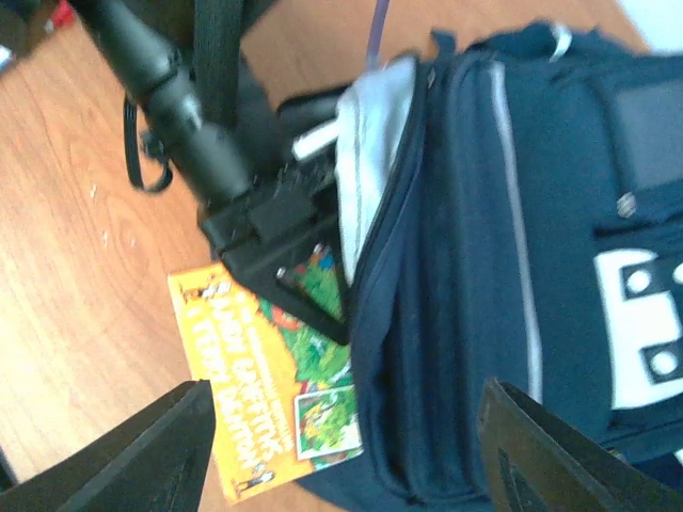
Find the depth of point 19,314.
11.1 in.
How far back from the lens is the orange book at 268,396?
8.8 in.
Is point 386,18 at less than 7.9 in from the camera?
No.
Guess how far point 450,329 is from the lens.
7.1 in.
